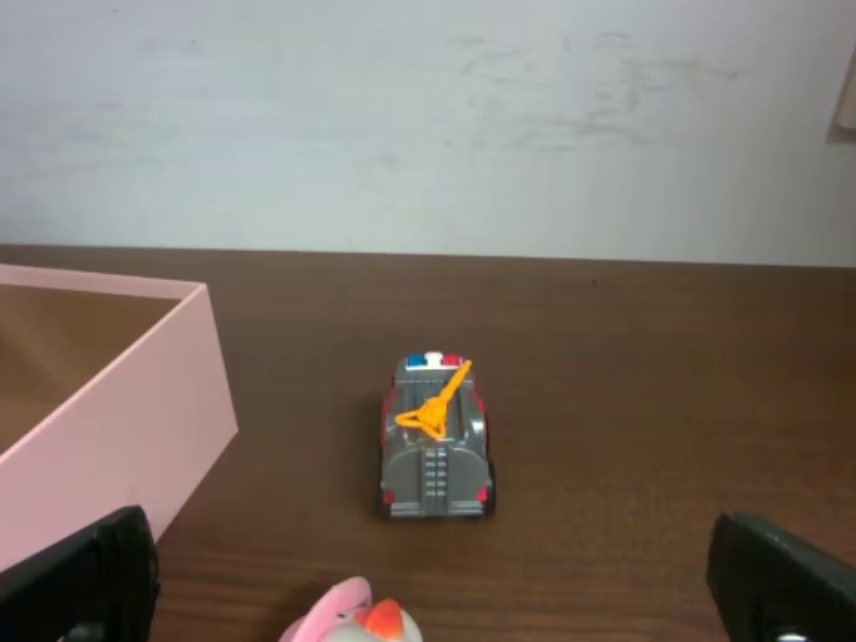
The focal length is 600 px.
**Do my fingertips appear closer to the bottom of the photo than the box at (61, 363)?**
yes

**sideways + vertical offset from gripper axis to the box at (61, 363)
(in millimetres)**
left by 232 mm, down by 101 mm

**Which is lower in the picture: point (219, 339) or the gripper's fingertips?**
the gripper's fingertips

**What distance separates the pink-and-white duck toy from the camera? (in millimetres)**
222 mm

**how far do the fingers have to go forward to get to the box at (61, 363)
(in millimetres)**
243 mm

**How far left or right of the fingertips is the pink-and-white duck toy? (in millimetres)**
left by 36 mm

